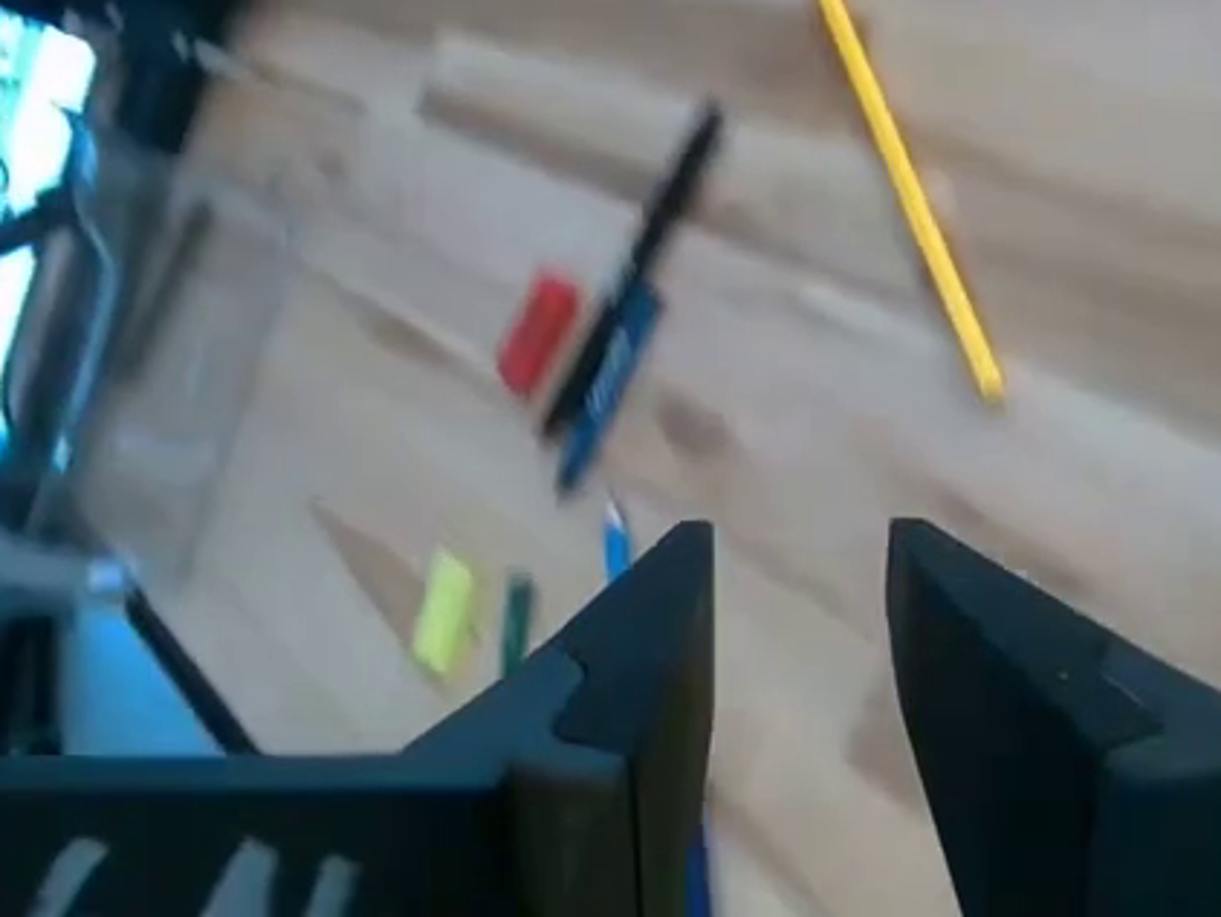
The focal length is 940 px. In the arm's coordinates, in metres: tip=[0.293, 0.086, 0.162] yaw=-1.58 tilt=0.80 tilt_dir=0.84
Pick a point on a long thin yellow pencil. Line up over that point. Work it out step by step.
Long thin yellow pencil: at (904, 175)
Spot straight below the gripper: (1166, 545)
Gap right in the picture: about -0.068 m
Gap up in the picture: about 0.115 m
Picture right, in the arm's axes = (cos(yaw), sin(yaw)) = (cos(-1.58), sin(-1.58)) = (-0.009, -1.000)
Picture up, in the arm's axes = (-sin(yaw), cos(yaw)) = (1.000, -0.009)
Move = gap right * picture right + gap up * picture up = -0.068 * (-0.009, -1.000) + 0.115 * (1.000, -0.009) = (0.116, 0.067) m
New position = tip + move = (0.293, 0.086) + (0.116, 0.067) = (0.409, 0.153) m
Distance to move = sqrt(0.116^2 + 0.067^2) = 0.134 m
Already lined up (within 0.02 m)? 0.134 >= 0.02, so no
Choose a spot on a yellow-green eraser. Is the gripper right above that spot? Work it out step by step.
Yellow-green eraser: at (447, 608)
Spot straight below the gripper: (1166, 545)
Gap right in the picture: about -0.280 m
Gap up in the picture: about -0.030 m
Picture right, in the arm's axes = (cos(yaw), sin(yaw)) = (cos(-1.58), sin(-1.58)) = (-0.009, -1.000)
Picture up, in the arm's axes = (-sin(yaw), cos(yaw)) = (1.000, -0.009)
Move = gap right * picture right + gap up * picture up = -0.280 * (-0.009, -1.000) + (-0.030) * (1.000, -0.009) = (-0.027, 0.280) m
New position = tip + move = (0.293, 0.086) + (-0.027, 0.280) = (0.266, 0.366) m
Distance to move = sqrt((-0.027)^2 + 0.280^2) = 0.281 m
Lined up (within 0.02 m)? 0.281 >= 0.02, so no
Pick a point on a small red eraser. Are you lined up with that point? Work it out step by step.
Small red eraser: at (536, 331)
Spot straight below the gripper: (1166, 545)
Gap right in the picture: about -0.233 m
Gap up in the picture: about 0.086 m
Picture right, in the arm's axes = (cos(yaw), sin(yaw)) = (cos(-1.58), sin(-1.58)) = (-0.009, -1.000)
Picture up, in the arm's axes = (-sin(yaw), cos(yaw)) = (1.000, -0.009)
Move = gap right * picture right + gap up * picture up = -0.233 * (-0.009, -1.000) + 0.086 * (1.000, -0.009) = (0.088, 0.232) m
New position = tip + move = (0.293, 0.086) + (0.088, 0.232) = (0.381, 0.318) m
Distance to move = sqrt(0.088^2 + 0.232^2) = 0.248 m
Lined up (within 0.02 m)? 0.248 >= 0.02, so no
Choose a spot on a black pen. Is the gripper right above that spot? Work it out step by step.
Black pen: at (661, 201)
Spot straight below the gripper: (1166, 545)
Gap right in the picture: about -0.166 m
Gap up in the picture: about 0.127 m
Picture right, in the arm's axes = (cos(yaw), sin(yaw)) = (cos(-1.58), sin(-1.58)) = (-0.009, -1.000)
Picture up, in the arm's axes = (-sin(yaw), cos(yaw)) = (1.000, -0.009)
Move = gap right * picture right + gap up * picture up = -0.166 * (-0.009, -1.000) + 0.127 * (1.000, -0.009) = (0.128, 0.165) m
New position = tip + move = (0.293, 0.086) + (0.128, 0.165) = (0.421, 0.251) m
Distance to move = sqrt(0.128^2 + 0.165^2) = 0.209 m
Lined up (within 0.02 m)? 0.209 >= 0.02, so no
